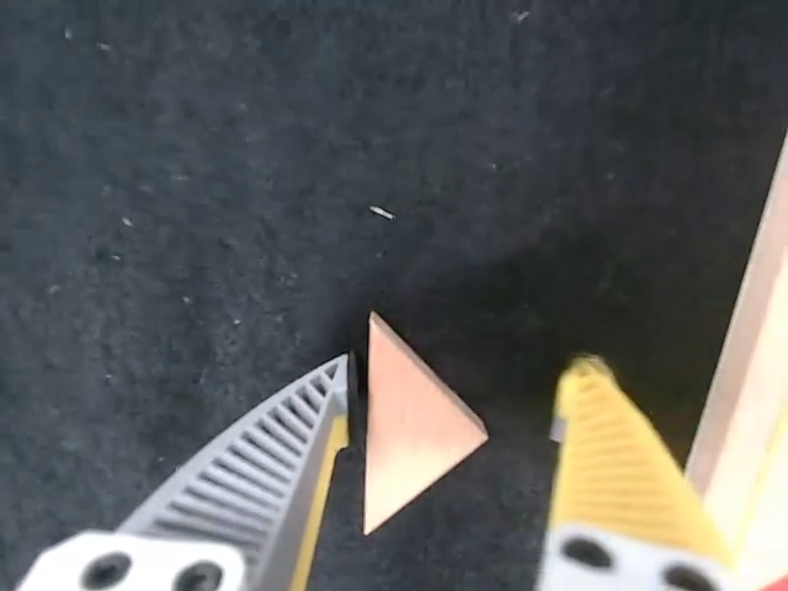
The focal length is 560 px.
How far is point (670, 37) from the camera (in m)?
0.096
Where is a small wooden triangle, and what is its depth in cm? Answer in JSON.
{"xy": [414, 425], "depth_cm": 11.6}
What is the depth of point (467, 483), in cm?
12.2
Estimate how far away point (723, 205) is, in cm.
10.4
